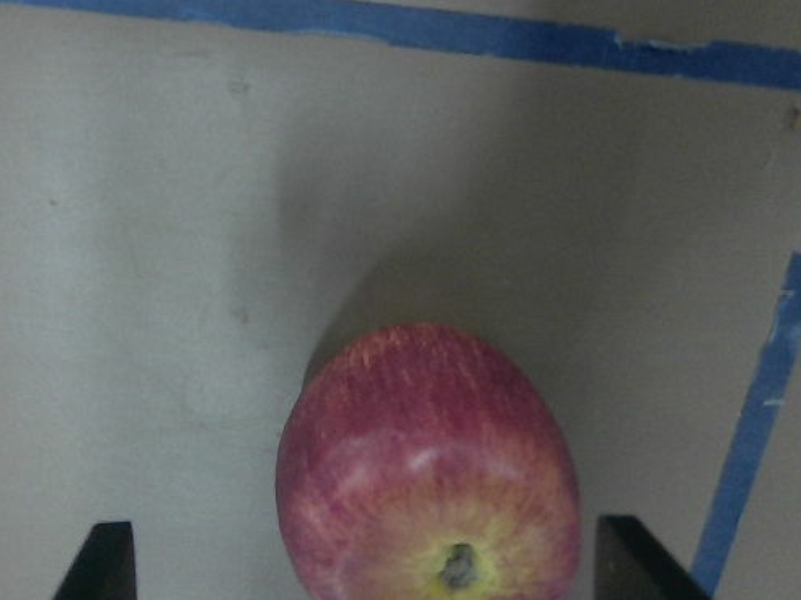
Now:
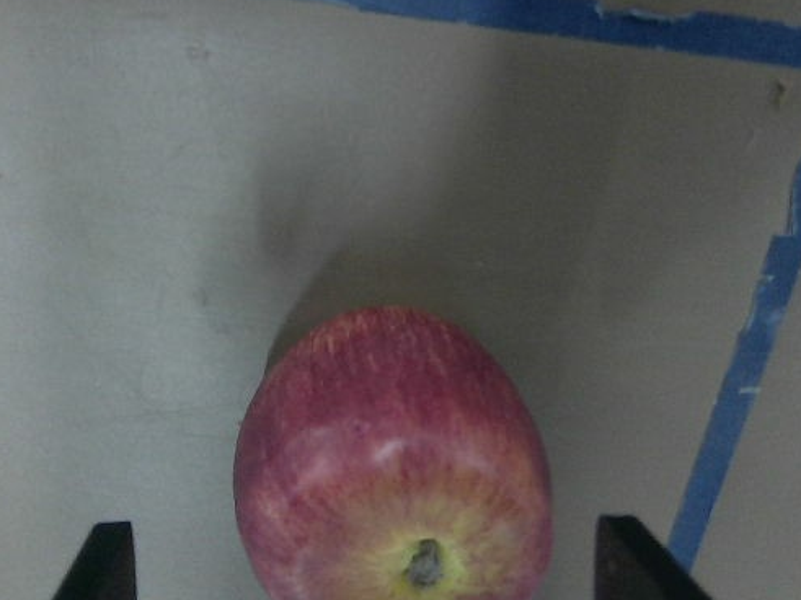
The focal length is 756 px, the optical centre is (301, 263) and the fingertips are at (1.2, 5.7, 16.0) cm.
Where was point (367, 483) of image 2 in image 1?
[403, 490]
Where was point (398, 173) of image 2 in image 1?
[427, 197]
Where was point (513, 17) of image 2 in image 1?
[535, 48]
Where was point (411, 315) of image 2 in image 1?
[442, 331]
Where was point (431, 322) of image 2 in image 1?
[461, 337]
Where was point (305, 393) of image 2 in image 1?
[344, 406]
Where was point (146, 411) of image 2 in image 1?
[189, 423]
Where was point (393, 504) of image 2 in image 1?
[428, 510]
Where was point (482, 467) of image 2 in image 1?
[512, 475]
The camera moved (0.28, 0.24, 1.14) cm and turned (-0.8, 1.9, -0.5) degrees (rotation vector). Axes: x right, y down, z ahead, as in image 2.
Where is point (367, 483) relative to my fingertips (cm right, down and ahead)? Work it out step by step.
In image 1: (403, 490)
Lens distortion: small
Corrected for the turn = (403, 490) rotated by (0.8, -1.9, 0.5) degrees = (375, 478)
Parallax in x = 375 - 367 = 8 px, too small to triangulate
Estimated depth ≈ 15.3 cm
Right of the camera = (x - centre x) * depth / focal length = (367 - 301) * 15.3 / 756 = 1.3 cm
Down from the camera = (y - centre y) * depth / focal length = (483 - 263) * 15.3 / 756 = 4.5 cm
Offset = (right, down, depth) - fingertips = (1.3, 4.5, 15.3) - (1.2, 5.7, 16.0) = (0.1, -1.2, -0.7) cm
Is that point where the fingertips would close? maybe
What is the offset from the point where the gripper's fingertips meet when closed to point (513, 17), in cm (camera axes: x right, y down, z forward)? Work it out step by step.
In image 1: (535, 48)
Lens distortion: small
Corrected for the turn = (535, 48) rotated by (0.8, -1.9, 0.5) degrees = (511, 41)
Parallax in y = 41 - 17 = 24 px
Pixels from centre = 41 - 263 = -222 px
Depth = (focal length * move down - pixels from centre * move ahead) / parallax = (756 * 0.24 - (-222) * 1.14) / 24 = (181.44 - (-253.08)) / 24 = 434.52 / 24 = 18.1 cm
Right of the camera = (x - centre x) * depth / focal length = (513 - 301) * 18.1 / 756 = 5.1 cm
Down from the camera = (y - centre y) * depth / focal length = (17 - 263) * 18.1 / 756 = -5.9 cm
Offset = (right, down, depth) - fingertips = (5.1, -5.9, 18.1) - (1.2, 5.7, 16.0) = (3.9, -11.6, 2.1) cm
Is that point where the fingertips would close? no
